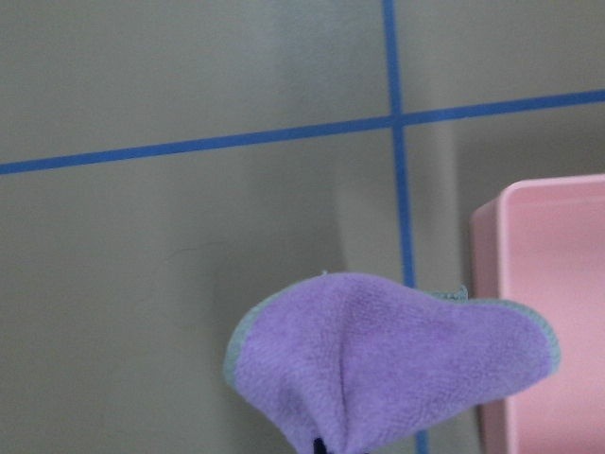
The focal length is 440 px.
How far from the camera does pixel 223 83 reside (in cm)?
39.7

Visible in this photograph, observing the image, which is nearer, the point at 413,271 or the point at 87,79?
the point at 413,271

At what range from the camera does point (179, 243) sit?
399mm

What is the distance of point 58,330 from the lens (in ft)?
1.343

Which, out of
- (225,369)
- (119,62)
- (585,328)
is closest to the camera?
(225,369)

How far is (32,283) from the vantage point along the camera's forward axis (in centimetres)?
41.3

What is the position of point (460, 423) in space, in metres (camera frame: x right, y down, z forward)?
(0.133, 0.167, 0.370)

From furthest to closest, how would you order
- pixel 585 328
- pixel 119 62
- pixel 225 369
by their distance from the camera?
pixel 119 62 → pixel 585 328 → pixel 225 369

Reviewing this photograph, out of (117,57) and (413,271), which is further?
(117,57)

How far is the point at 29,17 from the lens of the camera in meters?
0.420

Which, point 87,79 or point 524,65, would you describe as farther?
point 87,79

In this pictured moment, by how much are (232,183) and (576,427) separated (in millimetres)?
355

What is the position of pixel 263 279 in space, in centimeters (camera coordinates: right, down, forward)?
(-3.6, 4.8, 39.0)

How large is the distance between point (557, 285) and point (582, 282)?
20mm

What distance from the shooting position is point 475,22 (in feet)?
1.226

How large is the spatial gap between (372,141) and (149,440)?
1.103ft

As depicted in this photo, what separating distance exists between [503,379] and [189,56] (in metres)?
0.362

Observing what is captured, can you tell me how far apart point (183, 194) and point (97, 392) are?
20.1 centimetres

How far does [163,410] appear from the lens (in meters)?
0.397

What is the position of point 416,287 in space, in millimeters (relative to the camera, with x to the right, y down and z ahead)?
(97, 53, 375)

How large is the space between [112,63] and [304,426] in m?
0.378

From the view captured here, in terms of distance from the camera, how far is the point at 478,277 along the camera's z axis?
1.130 ft

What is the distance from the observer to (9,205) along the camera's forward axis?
0.418m
